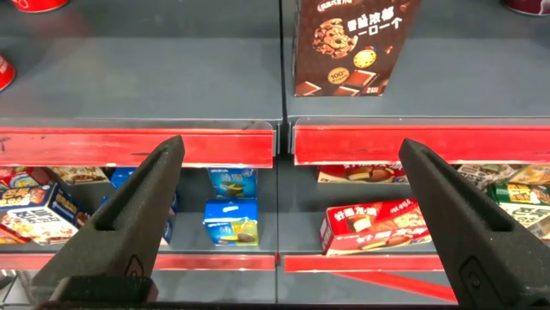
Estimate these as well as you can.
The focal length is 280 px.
the spot at x=536, y=220 range from camera (meters) = 0.509
measured depth of the cookie box at x=352, y=43 (meters) = 0.239
the spot at x=313, y=145 compared to the spot at x=317, y=254, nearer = spot at x=313, y=145
depth reading for the spot at x=364, y=108 (meters) = 0.273
nearer to lens (the spot at x=446, y=252 / the spot at x=33, y=109) = spot at x=446, y=252
